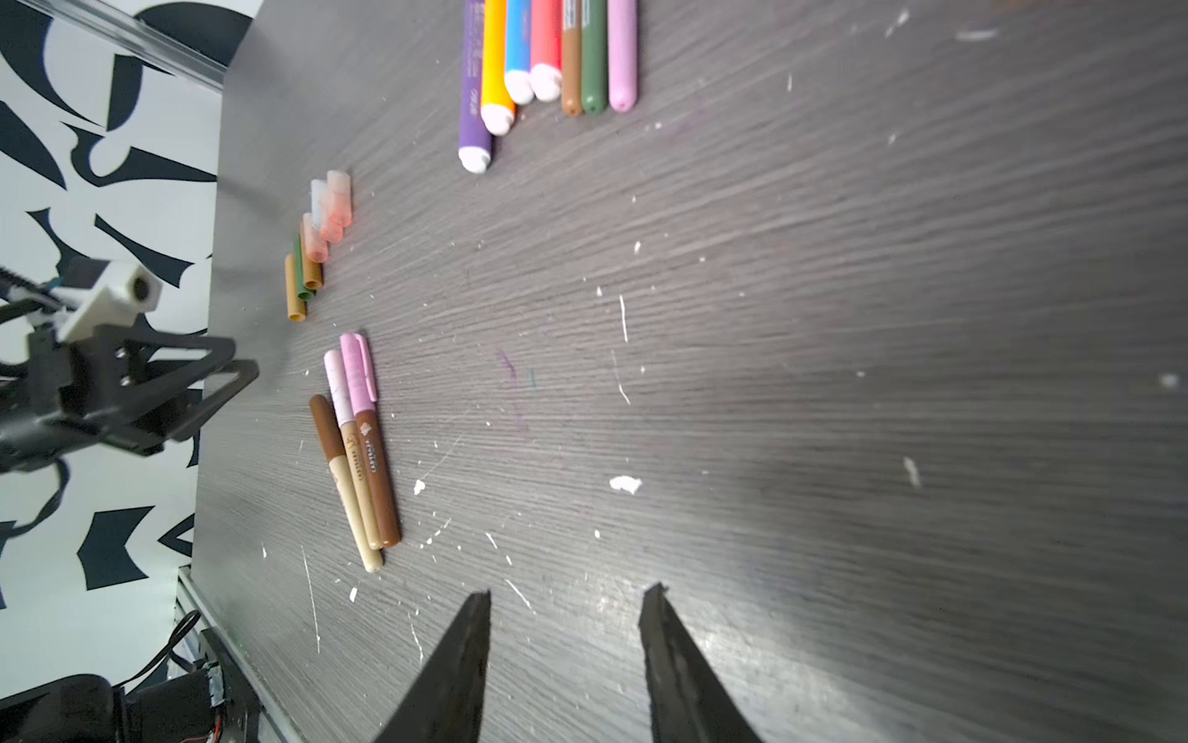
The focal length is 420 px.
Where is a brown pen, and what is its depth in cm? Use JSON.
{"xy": [356, 357], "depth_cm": 27.9}
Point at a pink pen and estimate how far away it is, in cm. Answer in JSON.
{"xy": [628, 32], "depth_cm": 15.5}
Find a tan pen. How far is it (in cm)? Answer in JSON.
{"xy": [319, 406], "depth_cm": 31.1}
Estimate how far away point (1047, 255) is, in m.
0.089
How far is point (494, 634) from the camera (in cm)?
18.9
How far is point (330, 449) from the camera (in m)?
0.292
